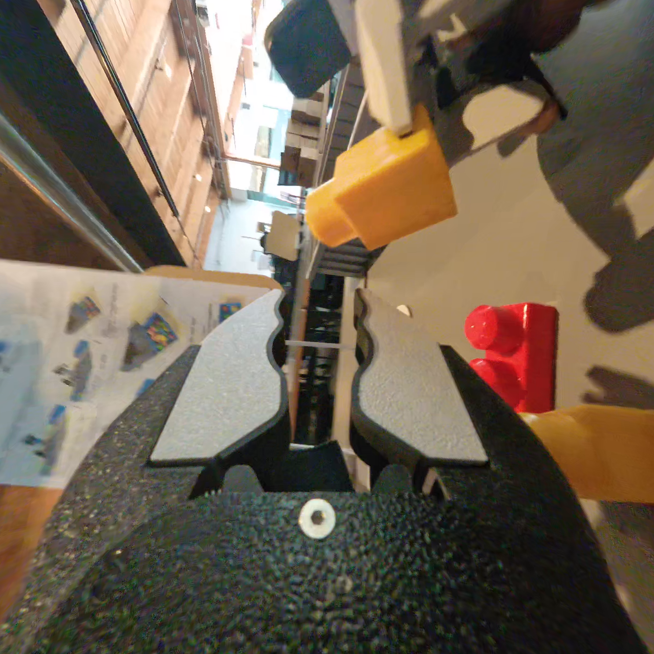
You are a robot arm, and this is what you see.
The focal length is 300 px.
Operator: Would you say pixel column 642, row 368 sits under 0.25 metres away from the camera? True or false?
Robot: True.
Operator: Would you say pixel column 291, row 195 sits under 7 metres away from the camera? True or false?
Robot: True.
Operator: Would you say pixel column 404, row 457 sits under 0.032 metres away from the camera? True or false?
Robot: False.
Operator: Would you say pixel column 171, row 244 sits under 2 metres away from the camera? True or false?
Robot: False.
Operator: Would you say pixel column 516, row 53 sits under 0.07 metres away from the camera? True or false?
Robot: False.
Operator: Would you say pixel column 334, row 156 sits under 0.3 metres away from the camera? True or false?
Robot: False.
